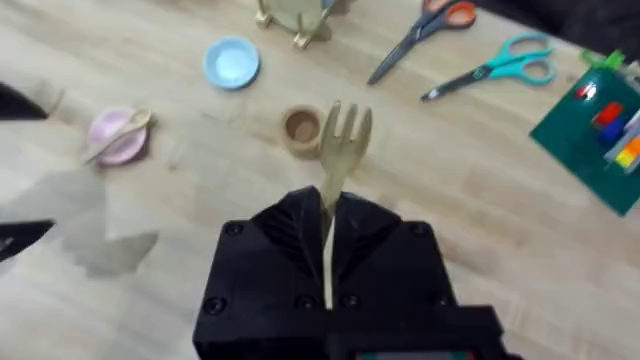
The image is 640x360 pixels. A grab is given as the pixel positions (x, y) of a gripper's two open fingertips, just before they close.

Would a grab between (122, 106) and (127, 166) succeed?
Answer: Yes

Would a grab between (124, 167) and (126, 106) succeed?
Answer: Yes

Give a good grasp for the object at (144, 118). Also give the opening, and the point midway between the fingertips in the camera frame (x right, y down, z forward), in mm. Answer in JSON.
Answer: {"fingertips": [[107, 166], [134, 108]], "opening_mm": 90, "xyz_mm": [-286, -53, 513]}

